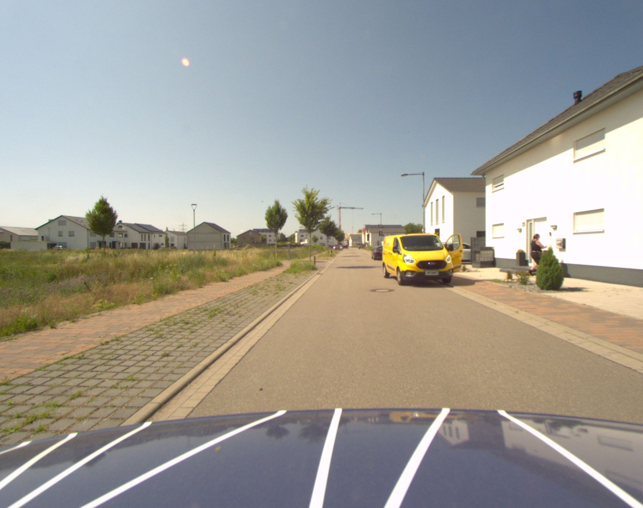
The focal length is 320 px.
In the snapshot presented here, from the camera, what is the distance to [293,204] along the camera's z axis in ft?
76.1

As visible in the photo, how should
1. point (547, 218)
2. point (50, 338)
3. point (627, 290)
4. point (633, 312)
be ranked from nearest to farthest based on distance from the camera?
point (50, 338)
point (633, 312)
point (627, 290)
point (547, 218)

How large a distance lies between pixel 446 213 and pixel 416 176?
631 centimetres

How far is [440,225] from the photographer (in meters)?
28.0

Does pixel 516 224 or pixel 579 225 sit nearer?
pixel 579 225

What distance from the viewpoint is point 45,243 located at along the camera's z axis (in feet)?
273

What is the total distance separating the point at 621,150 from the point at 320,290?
35.0ft

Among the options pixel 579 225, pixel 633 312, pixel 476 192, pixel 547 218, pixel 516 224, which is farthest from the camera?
pixel 476 192

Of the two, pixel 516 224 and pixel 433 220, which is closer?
pixel 516 224

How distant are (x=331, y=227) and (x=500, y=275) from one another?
101ft

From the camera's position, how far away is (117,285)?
1203 centimetres

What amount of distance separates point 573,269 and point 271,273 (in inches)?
574

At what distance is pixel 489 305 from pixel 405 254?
13.4 feet

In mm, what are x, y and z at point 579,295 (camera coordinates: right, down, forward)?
(7487, 1200, 8769)

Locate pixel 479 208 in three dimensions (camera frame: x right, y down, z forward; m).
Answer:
(12.38, -3.58, 24.04)

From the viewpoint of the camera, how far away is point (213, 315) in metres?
7.68

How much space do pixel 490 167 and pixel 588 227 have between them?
7501mm

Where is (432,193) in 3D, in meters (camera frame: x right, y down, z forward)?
(11.02, -5.95, 30.60)

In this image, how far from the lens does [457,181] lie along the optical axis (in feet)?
88.9

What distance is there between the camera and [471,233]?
2419cm

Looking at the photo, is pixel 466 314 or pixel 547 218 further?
pixel 547 218

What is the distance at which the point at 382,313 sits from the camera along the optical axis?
7.67 m

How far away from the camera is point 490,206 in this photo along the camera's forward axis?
18.1 metres
